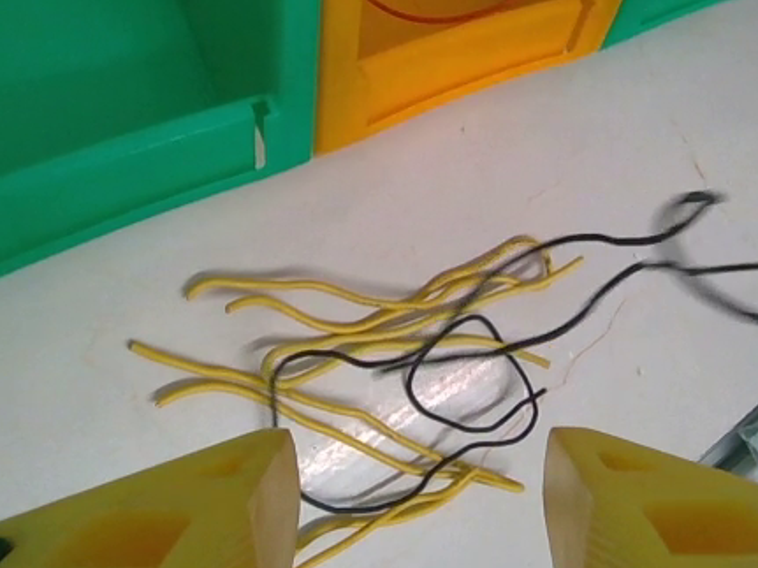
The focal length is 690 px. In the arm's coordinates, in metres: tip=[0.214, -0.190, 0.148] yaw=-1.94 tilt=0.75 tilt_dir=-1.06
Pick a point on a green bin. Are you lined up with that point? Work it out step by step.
Green bin: at (57, 199)
Going straight down, the gripper lands at: (197, 368)
Offset right in the image ≈ -0.042 m
Offset up in the image ≈ 0.044 m
Image right, in the arm's axes = (cos(yaw), sin(yaw)) = (cos(-1.94), sin(-1.94)) = (-0.361, -0.933)
Image up, in the arm's axes = (-sin(yaw), cos(yaw)) = (0.933, -0.361)
Move = offset right × image right + offset up × image up = -0.042 × (-0.361, -0.933) + 0.044 × (0.933, -0.361) = (0.056, 0.023) m
New position = tip + move = (0.214, -0.190) + (0.056, 0.023) = (0.270, -0.167) m
Length of the move = √(0.056² + 0.023²) = 0.061 m
Lined up (within 0.02 m)? 0.061 ≥ 0.02, so no
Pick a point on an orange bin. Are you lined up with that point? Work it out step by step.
Orange bin: at (461, 64)
Going straight down, the gripper lands at: (197, 368)
Offset right in the image ≈ 0.066 m
Offset up in the image ≈ 0.090 m
Image right, in the arm's axes = (cos(yaw), sin(yaw)) = (cos(-1.94), sin(-1.94)) = (-0.361, -0.933)
Image up, in the arm's axes = (-sin(yaw), cos(yaw)) = (0.933, -0.361)
Move = offset right × image right + offset up × image up = 0.066 × (-0.361, -0.933) + 0.090 × (0.933, -0.361) = (0.060, -0.094) m
New position = tip + move = (0.214, -0.190) + (0.060, -0.094) = (0.274, -0.284) m
Length of the move = √(0.060² + (-0.094)²) = 0.112 m
Lined up (within 0.02 m)? 0.112 ≥ 0.02, so no
